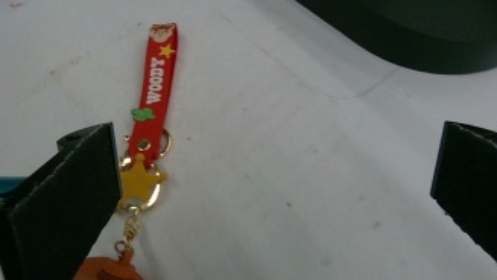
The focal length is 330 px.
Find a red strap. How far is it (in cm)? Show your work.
Location: (149, 114)
Endpoints: (141, 91), (169, 96)
Size in the image = sqrt((169 - 141)**2 + (96 - 91)**2) = 28 px
Actual size ~ 1.8 cm
Depth = focal length * actual size / size in the image = 330 * 1.8 / 28 = 21.2 cm
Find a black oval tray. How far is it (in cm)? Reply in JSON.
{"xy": [443, 3], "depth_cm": 25.1}
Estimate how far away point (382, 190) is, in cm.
17.5
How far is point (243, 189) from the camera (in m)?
0.177
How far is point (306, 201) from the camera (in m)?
0.173
